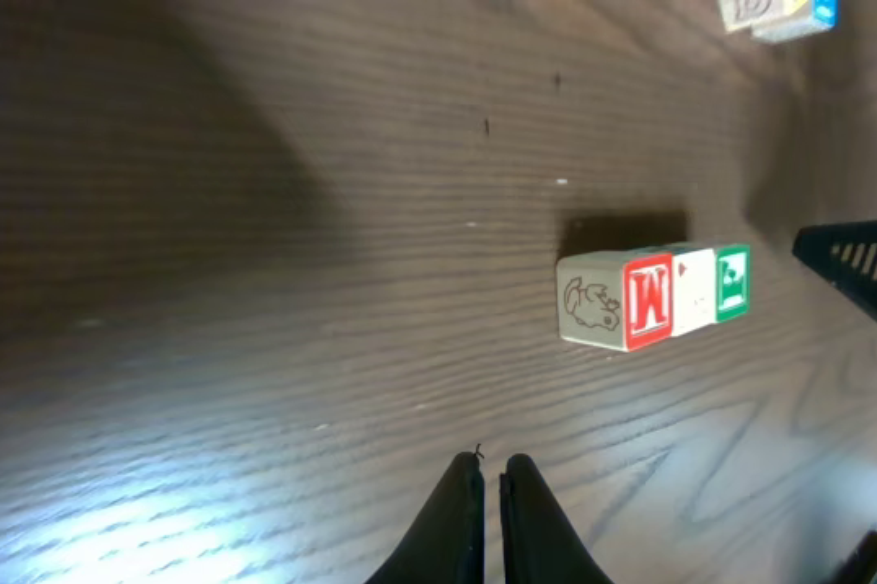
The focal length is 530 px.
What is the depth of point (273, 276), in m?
0.130
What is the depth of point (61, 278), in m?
0.104
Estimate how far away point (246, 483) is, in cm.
13.0
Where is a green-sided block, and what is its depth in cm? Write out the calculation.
Position in the image: (734, 255)
Endpoints: (733, 245), (733, 317)
Size in pixels = 317 − 245 = 72 px
True size ≈ 3.0 cm
Distance from the camera = focal length × true size ÷ size in pixels = 530 × 3.0 ÷ 72 = 22.1 cm
